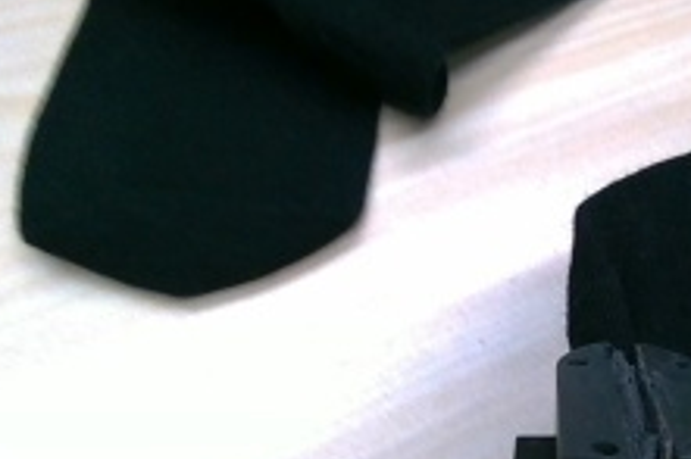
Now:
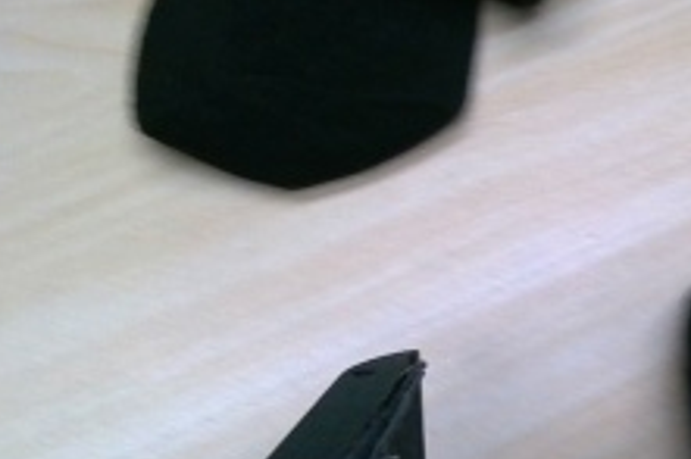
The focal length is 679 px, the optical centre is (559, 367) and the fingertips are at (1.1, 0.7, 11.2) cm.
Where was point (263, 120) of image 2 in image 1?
[156, 229]
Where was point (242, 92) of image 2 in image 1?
[135, 201]
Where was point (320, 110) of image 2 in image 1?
[215, 220]
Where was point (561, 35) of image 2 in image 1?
[459, 144]
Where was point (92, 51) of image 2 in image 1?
out of view
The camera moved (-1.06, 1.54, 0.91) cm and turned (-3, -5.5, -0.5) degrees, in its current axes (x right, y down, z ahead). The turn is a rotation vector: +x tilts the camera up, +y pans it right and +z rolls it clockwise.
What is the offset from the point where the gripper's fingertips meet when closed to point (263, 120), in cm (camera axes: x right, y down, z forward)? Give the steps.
Same point in image 1: (156, 229)
Lens distortion: small
Corrected for the turn = (156, 229) rotated by (3, 5.5, 0.5) degrees = (237, 196)
Parallax in y = 196 − 120 = 76 px
Pixels from centre = 196 − 367 = -171 px
Depth = (focal length × move down − pixels from centre × move ahead) / parallax = (679 × 1.54 − (-171) × 0.91) / 76 = (1045.66 − (-155.61)) / 76 = 1201.27 / 76 = 15.8 cm
Right of the camera = (x − centre x) × depth / focal length = (263 − 559) × 15.8 / 679 = -6.9 cm
Down from the camera = (y − centre y) × depth / focal length = (120 − 367) × 15.8 / 679 = -5.7 cm
Offset = (right, down, depth) − fingertips = (-6.9, -5.7, 15.8) − (1.1, 0.7, 11.2) = (-8.0, -6.4, 4.6) cm
Would the fingertips close on that exact spot? no
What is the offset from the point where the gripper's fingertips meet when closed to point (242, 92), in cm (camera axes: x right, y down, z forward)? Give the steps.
Same point in image 1: (135, 201)
Lens distortion: small
Corrected for the turn = (135, 201) rotated by (3, 5.5, 0.5) degrees = (217, 169)
Parallax in y = 169 − 92 = 77 px
Pixels from centre = 169 − 367 = -198 px
Depth = (focal length × move down − pixels from centre × move ahead) / parallax = (679 × 1.54 − (-198) × 0.91) / 77 = (1045.66 − (-180.18)) / 77 = 1225.84 / 77 = 15.9 cm
Right of the camera = (x − centre x) × depth / focal length = (242 − 559) × 15.9 / 679 = -7.4 cm
Down from the camera = (y − centre y) × depth / focal length = (92 − 367) × 15.9 / 679 = -6.4 cm
Offset = (right, down, depth) − fingertips = (-7.4, -6.4, 15.9) − (1.1, 0.7, 11.2) = (-8.5, -7.1, 4.7) cm
Would the fingertips close on that exact spot? no
